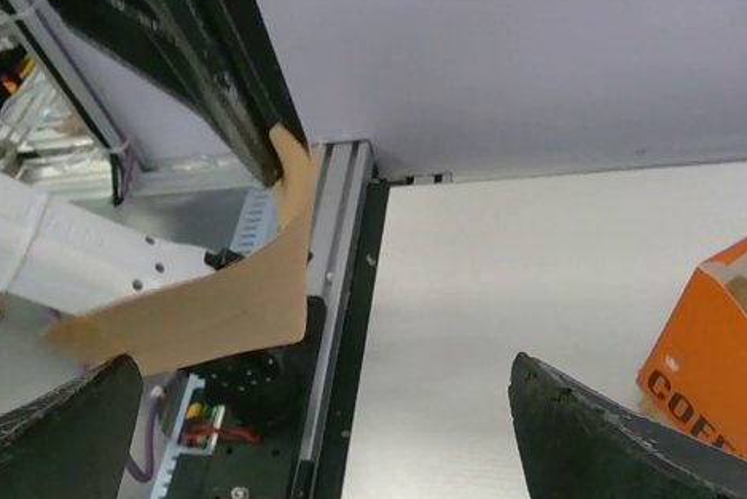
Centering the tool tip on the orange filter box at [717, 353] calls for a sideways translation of 8.7 inches to the right.
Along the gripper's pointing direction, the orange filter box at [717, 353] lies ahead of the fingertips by 4.7 inches.
